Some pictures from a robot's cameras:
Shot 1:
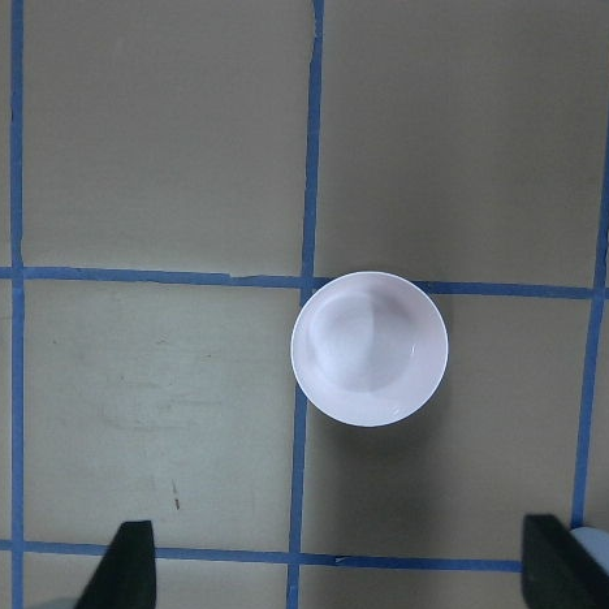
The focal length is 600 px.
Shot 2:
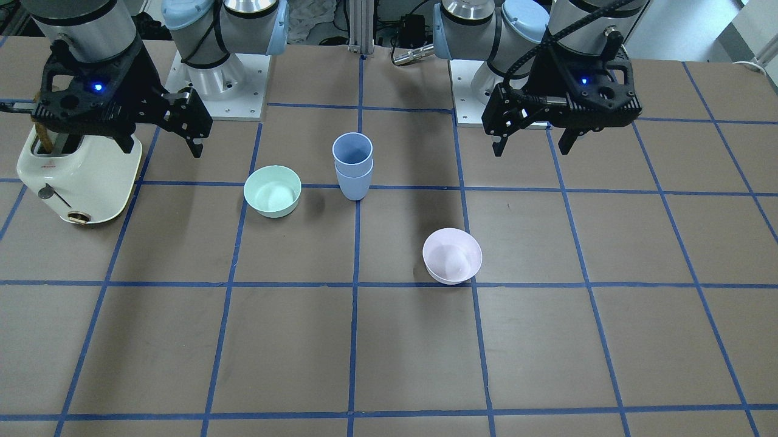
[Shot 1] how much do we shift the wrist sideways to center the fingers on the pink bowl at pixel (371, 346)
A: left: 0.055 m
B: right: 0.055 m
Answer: B
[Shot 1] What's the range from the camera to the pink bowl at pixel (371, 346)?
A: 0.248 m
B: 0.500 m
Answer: B
